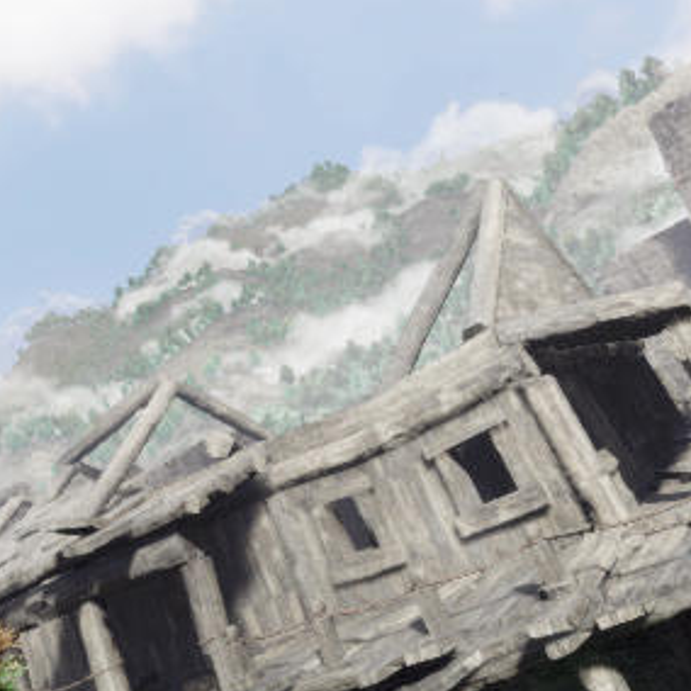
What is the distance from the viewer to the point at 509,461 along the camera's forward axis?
10.4 metres

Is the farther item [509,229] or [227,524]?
[509,229]

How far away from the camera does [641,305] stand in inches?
376

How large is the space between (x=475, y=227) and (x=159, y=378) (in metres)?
8.88

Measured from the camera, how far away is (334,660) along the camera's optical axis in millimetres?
9191

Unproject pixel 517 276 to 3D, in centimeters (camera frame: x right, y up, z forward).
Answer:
(294, 114, 1324)

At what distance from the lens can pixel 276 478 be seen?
1242 centimetres

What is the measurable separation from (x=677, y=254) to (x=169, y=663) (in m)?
29.4

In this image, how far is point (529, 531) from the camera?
26.5ft

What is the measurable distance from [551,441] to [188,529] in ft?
16.9

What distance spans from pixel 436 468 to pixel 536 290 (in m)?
4.46

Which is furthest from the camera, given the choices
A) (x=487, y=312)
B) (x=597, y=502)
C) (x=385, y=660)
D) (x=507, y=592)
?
(x=487, y=312)

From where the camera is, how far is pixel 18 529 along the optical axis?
18486 mm

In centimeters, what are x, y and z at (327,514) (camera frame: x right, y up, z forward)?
(-26, -268, 1204)

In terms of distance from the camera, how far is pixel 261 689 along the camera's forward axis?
926 centimetres

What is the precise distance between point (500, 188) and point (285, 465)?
6.40 metres

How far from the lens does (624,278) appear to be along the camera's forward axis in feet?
119

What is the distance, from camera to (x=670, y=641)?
922cm

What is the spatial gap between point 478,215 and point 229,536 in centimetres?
739

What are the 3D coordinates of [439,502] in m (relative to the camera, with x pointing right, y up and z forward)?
(1.36, -2.27, 10.97)

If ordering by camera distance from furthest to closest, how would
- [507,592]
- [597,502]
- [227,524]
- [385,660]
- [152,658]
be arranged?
[152,658]
[227,524]
[597,502]
[507,592]
[385,660]

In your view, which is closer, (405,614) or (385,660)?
(385,660)

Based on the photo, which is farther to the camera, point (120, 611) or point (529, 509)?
point (120, 611)
